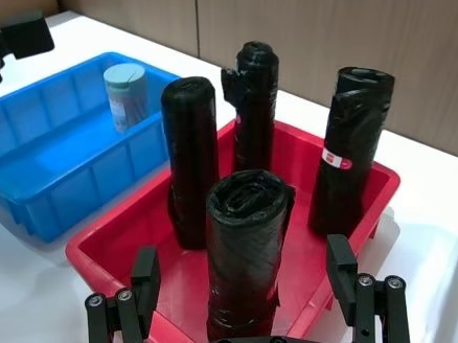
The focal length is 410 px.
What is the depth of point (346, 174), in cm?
35.4
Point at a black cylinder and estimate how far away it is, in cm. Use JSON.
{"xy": [245, 250], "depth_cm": 21.6}
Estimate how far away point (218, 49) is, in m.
0.675
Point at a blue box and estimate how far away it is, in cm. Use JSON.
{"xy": [16, 145], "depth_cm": 49.7}
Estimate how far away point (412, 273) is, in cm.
36.8
